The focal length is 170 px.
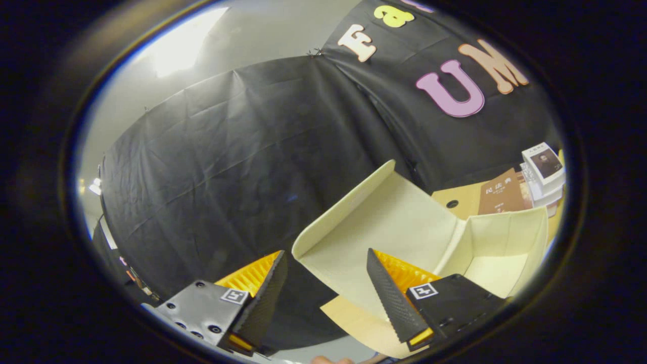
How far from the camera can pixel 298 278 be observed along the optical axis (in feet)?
1.925

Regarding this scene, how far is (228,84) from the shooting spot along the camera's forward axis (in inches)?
26.50

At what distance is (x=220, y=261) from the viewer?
526mm

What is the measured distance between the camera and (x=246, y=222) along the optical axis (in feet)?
1.974

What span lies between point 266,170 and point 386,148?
654 millimetres

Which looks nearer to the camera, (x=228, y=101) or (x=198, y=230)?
(x=198, y=230)

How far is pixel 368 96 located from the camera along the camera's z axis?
958 mm

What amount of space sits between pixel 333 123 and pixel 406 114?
472mm

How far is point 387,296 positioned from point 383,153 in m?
0.890

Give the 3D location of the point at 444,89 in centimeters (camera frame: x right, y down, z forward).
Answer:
(63.5, -61.9, 56.3)

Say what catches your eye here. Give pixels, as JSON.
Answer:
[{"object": "storage box", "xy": [505, 247]}, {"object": "brown book", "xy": [500, 194]}]

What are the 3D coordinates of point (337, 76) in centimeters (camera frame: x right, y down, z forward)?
(6.8, -92.4, 93.3)

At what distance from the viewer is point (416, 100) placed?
0.749 m

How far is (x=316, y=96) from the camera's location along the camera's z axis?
0.843 meters

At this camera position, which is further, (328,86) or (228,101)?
(328,86)

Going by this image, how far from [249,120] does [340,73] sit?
32.11 inches

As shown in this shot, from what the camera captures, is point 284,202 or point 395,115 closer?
point 284,202

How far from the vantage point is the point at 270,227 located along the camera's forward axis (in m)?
0.626
